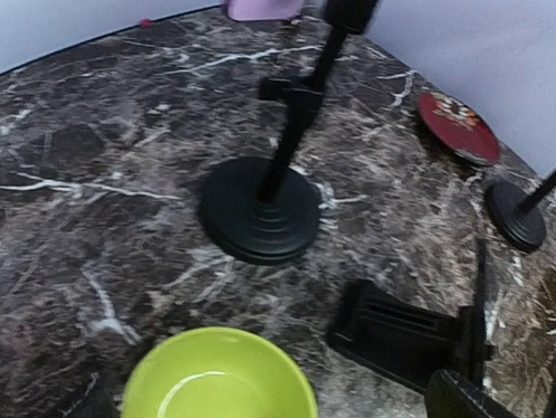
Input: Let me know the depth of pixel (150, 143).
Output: around 14.3 inches
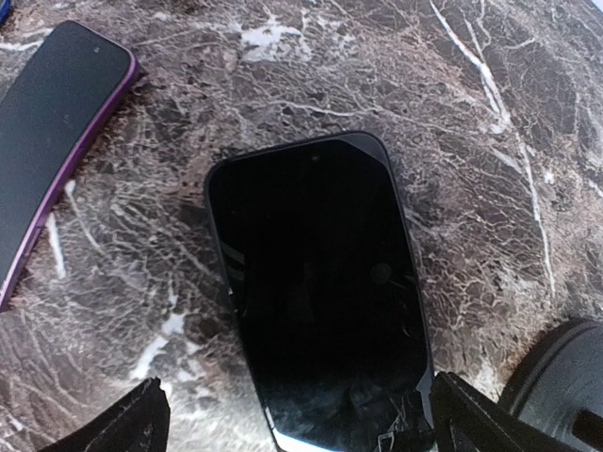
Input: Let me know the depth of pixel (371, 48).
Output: around 5.2 inches
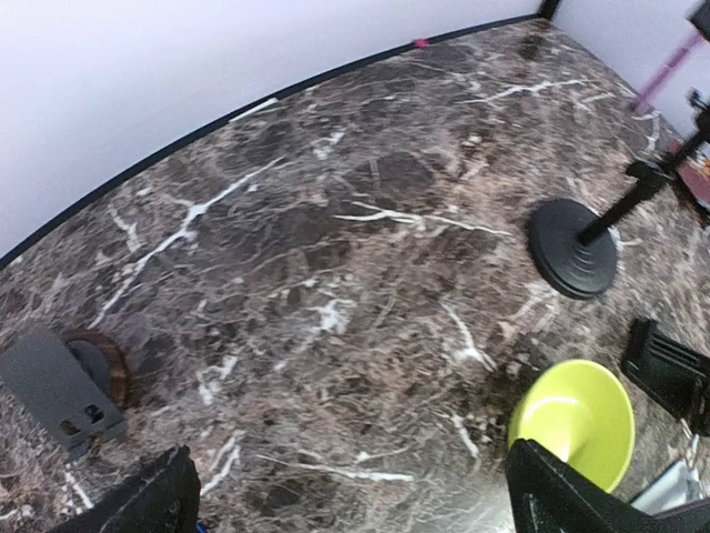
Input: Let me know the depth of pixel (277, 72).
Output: around 16.3 inches
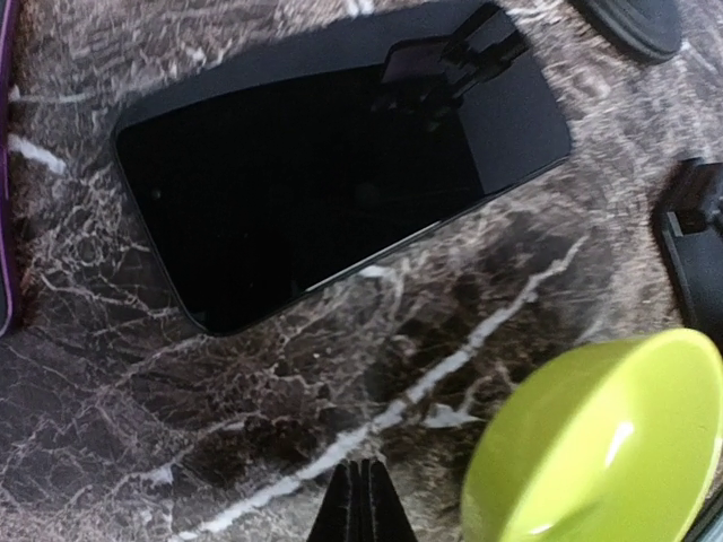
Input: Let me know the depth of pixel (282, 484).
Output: around 4.3 inches
